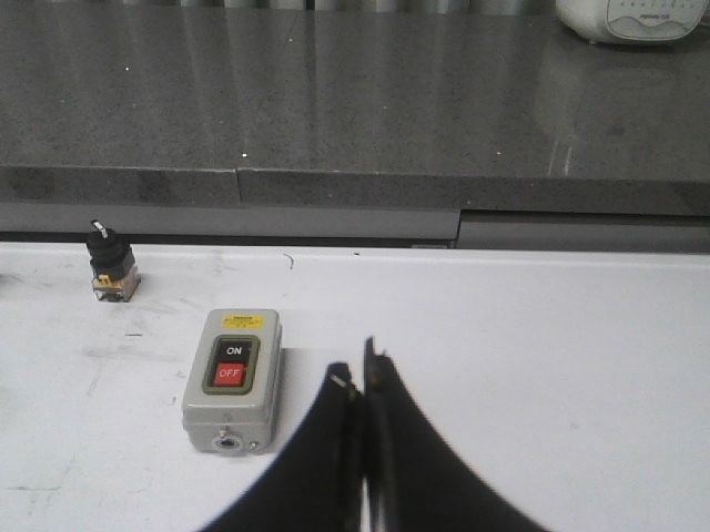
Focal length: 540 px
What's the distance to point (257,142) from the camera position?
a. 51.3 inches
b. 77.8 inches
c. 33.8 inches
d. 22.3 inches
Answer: d
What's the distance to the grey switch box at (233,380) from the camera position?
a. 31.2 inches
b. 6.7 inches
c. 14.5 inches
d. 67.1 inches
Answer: c
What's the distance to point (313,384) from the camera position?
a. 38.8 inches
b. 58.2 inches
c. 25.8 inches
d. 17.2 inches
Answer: d
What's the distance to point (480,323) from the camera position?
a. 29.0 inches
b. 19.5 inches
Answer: b
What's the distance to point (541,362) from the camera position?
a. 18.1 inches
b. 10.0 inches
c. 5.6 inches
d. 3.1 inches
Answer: a
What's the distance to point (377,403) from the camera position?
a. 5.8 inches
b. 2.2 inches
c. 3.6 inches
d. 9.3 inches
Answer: c
